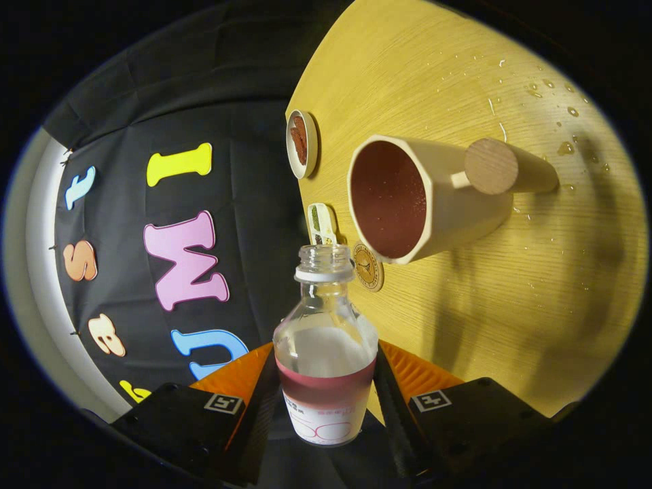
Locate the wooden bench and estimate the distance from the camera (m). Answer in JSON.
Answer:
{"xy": [500, 292], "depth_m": 0.155}

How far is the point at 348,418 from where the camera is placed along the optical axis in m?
0.103

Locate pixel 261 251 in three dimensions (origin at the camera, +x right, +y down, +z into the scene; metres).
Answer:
(-0.215, 0.026, 0.717)

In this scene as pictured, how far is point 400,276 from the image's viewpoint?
29.5 centimetres

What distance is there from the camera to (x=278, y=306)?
71.6 centimetres

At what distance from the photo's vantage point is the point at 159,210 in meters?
0.621

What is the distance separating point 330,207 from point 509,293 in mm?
404

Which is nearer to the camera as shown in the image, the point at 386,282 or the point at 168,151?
the point at 386,282

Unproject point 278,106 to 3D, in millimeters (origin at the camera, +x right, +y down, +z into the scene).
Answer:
(-207, -689, 777)

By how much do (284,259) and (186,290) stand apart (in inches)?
14.49

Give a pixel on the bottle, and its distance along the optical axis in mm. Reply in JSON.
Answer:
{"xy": [325, 354], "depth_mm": 98}

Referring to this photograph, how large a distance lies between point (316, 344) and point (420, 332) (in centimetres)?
22.6

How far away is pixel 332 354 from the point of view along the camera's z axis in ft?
0.322

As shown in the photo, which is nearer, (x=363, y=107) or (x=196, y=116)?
(x=363, y=107)

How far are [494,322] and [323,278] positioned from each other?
188 mm

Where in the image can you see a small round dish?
(303, 142)

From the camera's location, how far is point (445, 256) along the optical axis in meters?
0.216

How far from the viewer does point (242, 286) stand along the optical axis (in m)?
0.689

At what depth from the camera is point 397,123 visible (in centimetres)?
24.1

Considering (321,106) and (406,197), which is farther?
(321,106)
